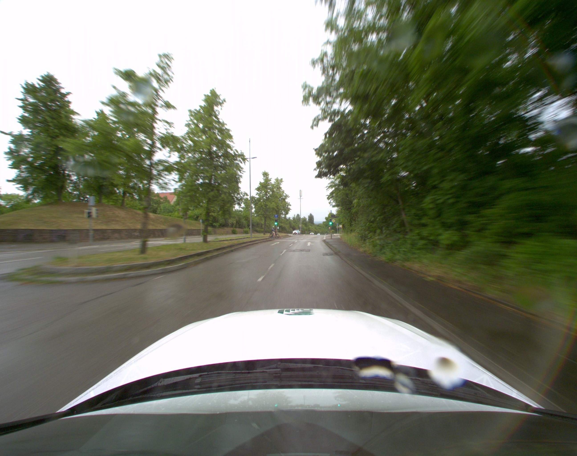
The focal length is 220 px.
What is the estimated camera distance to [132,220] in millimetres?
29796

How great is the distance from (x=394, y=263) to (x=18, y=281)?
11247mm

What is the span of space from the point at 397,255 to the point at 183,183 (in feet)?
41.9

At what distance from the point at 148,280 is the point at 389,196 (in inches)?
474

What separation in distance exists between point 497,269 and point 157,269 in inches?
364

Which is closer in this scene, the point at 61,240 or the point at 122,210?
the point at 61,240

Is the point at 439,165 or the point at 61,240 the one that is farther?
the point at 61,240

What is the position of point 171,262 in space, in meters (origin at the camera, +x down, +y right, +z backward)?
(1.35, -4.64, -8.28)

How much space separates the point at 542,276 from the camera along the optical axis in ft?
11.3

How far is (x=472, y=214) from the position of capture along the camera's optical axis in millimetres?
5666

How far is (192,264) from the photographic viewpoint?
8.69m

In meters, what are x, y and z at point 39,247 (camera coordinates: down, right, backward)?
(1.55, -18.98, -16.17)

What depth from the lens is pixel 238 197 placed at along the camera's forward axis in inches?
630

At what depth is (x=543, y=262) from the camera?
3.74 metres

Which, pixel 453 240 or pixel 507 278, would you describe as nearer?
pixel 507 278

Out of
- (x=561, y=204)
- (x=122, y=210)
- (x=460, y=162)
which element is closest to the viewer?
(x=561, y=204)

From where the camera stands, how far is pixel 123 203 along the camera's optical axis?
111 feet

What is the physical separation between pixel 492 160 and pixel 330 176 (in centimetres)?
616

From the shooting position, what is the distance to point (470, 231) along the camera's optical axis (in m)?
6.35

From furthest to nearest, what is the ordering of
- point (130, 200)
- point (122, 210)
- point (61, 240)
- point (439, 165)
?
point (130, 200)
point (122, 210)
point (61, 240)
point (439, 165)

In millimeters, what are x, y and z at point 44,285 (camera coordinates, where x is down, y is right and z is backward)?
(1509, -6463, -5625)

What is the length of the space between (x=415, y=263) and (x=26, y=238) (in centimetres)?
2827

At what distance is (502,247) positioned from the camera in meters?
4.32
